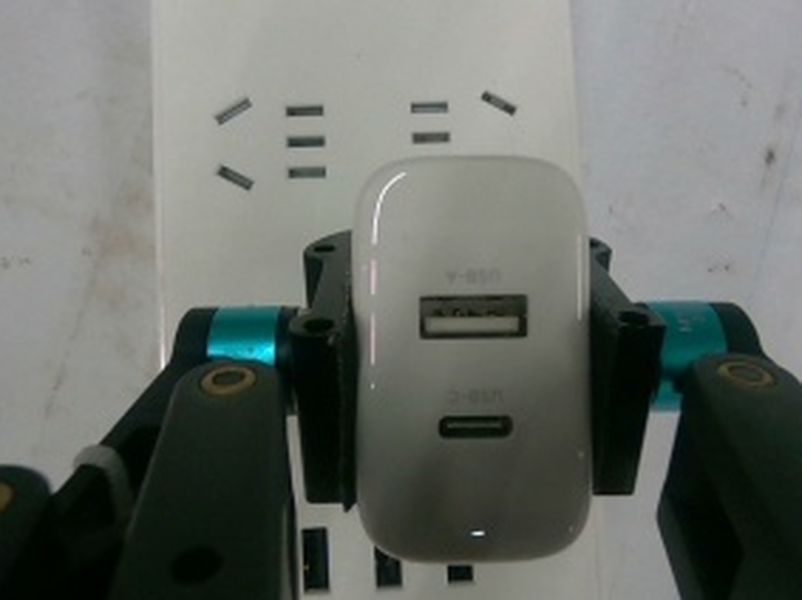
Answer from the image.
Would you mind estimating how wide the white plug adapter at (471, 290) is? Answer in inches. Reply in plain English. I'd estimate 1.3in.
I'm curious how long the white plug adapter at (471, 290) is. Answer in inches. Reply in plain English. I'd guess 2.3in.
